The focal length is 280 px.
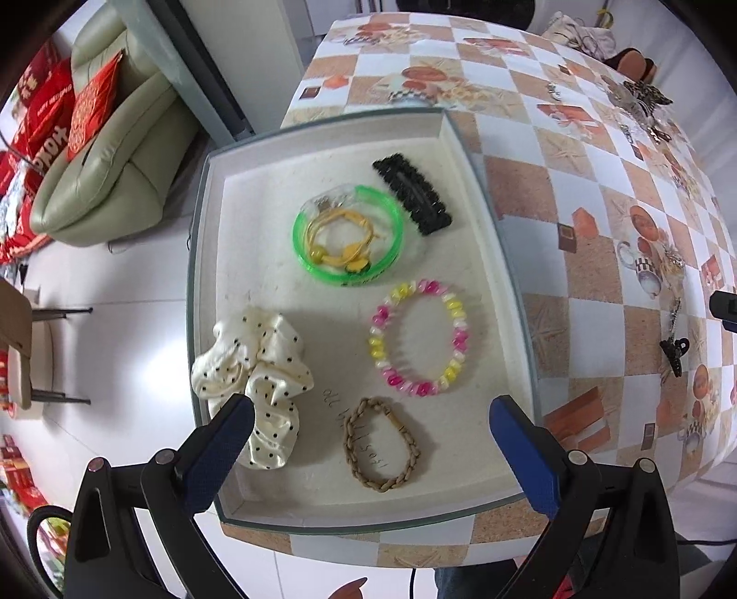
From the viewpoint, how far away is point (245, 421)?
0.097 metres

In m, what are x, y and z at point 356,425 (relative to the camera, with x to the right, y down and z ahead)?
(-0.010, 0.069, 0.170)

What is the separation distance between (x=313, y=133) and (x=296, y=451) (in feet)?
0.793

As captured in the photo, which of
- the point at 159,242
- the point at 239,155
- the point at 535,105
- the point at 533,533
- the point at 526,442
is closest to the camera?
the point at 526,442

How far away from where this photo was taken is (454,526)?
0.500 feet

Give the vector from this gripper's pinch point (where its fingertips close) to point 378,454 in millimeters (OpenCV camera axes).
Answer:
(5, 54, 36)

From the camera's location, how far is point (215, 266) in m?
0.199

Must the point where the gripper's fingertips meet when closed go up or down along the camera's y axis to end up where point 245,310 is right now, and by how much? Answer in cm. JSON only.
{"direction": "up", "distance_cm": 3.7}

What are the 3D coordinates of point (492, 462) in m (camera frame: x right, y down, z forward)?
(0.081, 0.100, 0.162)

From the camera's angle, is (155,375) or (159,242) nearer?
(155,375)

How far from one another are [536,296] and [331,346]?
5.94 inches

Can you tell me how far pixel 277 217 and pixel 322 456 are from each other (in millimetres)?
178

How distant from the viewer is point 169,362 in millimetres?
780

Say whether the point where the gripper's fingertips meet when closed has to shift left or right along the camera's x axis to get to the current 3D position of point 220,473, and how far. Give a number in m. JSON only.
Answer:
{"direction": "left", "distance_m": 0.050}

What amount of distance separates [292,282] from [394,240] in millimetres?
75

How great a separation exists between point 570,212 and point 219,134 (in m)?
1.053

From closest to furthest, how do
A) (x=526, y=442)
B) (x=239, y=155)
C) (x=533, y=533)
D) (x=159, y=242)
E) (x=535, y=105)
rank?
(x=526, y=442), (x=533, y=533), (x=239, y=155), (x=535, y=105), (x=159, y=242)

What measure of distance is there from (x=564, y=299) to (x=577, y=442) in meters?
0.112

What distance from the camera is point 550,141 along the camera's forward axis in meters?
0.209

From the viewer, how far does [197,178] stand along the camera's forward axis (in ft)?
2.962

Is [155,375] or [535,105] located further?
[155,375]

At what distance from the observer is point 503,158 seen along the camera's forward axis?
0.680 feet

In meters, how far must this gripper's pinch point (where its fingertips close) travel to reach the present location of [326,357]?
0.058

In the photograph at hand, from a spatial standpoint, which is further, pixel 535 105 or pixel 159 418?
pixel 159 418

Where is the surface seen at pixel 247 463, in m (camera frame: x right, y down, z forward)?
(-0.082, 0.098, 0.156)

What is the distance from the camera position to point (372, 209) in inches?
7.82

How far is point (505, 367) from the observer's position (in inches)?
6.82
